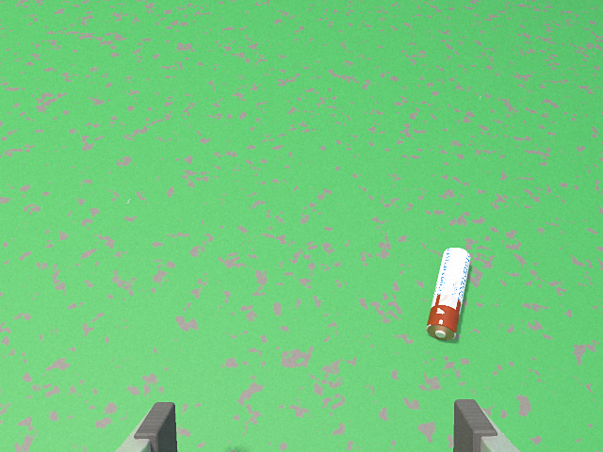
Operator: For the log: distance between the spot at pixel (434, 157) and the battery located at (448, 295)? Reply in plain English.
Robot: The direct distance between the spot at pixel (434, 157) and the battery located at (448, 295) works out to 0.117 m.
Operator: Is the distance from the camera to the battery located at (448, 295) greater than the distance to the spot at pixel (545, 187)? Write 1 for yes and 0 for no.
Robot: 0
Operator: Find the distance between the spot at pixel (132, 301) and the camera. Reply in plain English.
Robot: The estimated depth of the spot at pixel (132, 301) from the camera is 0.257 m.
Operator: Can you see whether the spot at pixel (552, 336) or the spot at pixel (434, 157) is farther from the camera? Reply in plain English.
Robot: Between the spot at pixel (434, 157) and the spot at pixel (552, 336), the one that lies farther from the camera is the spot at pixel (434, 157).
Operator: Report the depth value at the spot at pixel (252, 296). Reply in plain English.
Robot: The camera is separated from the spot at pixel (252, 296) by 0.262 m.
